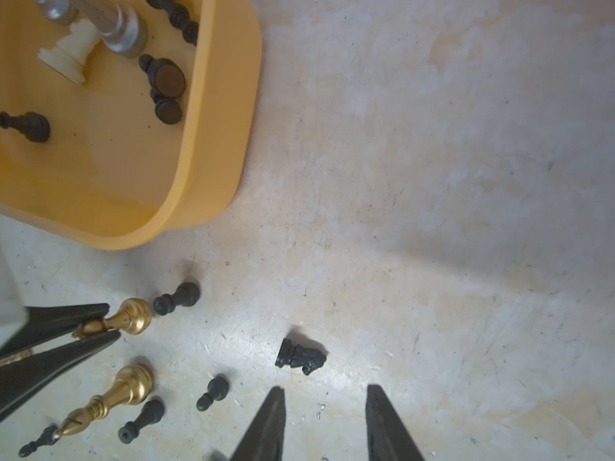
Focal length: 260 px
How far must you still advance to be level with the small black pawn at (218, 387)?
61 millimetres
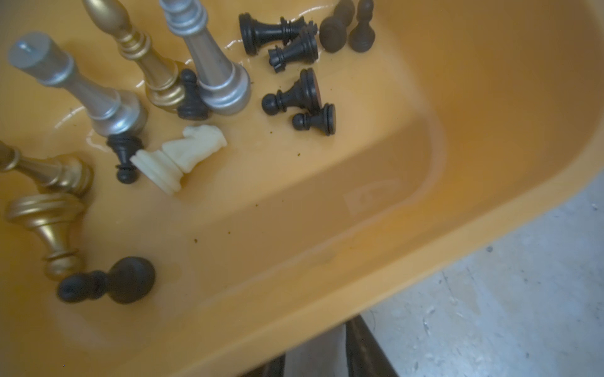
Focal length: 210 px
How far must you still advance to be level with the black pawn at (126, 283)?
8 millimetres
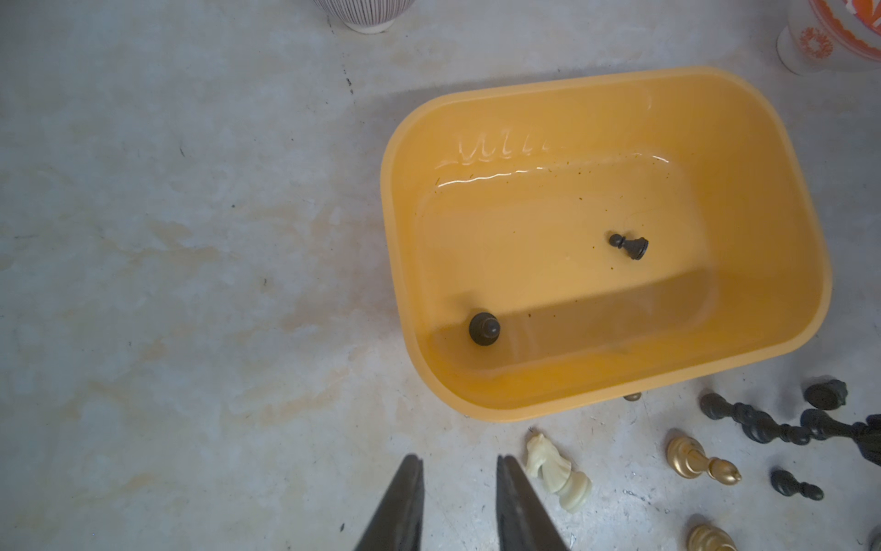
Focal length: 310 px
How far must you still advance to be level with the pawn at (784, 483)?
70 millimetres
